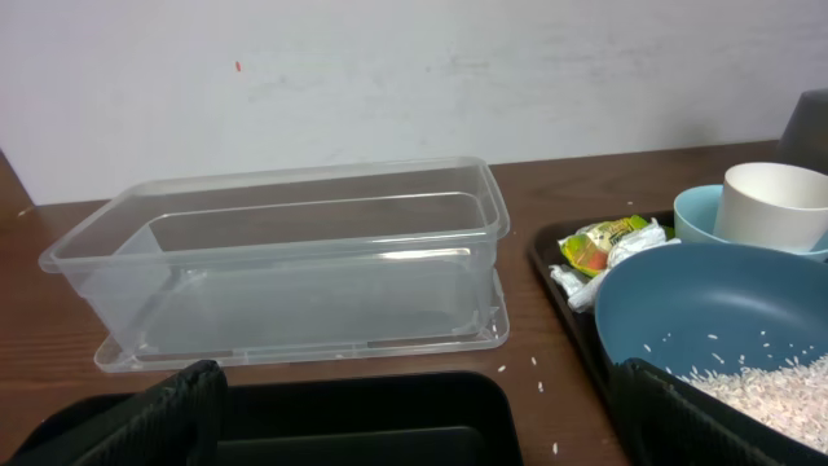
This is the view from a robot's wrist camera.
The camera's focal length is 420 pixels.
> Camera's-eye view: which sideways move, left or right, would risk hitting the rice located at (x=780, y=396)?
Right
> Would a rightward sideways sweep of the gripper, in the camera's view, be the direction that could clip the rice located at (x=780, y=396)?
Yes
